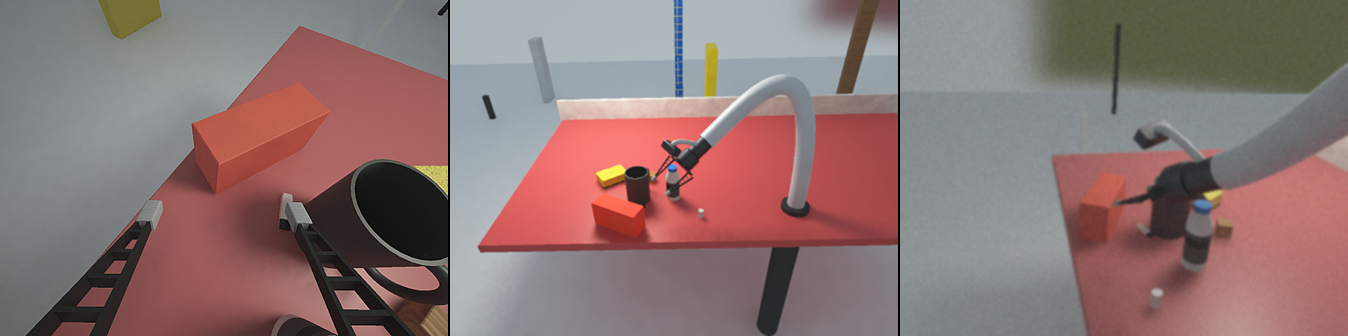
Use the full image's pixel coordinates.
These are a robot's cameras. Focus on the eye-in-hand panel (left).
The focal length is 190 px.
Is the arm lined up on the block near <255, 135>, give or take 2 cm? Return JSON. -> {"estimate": false}
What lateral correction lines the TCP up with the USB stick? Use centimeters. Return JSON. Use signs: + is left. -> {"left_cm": -7.2}
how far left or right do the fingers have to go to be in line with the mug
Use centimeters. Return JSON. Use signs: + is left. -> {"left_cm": -16.7}
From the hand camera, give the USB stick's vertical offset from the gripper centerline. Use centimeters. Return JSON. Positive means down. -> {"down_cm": 9.2}
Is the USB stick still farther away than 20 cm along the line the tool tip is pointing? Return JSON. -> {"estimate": false}
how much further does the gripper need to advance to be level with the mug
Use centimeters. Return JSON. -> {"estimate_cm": 5.3}
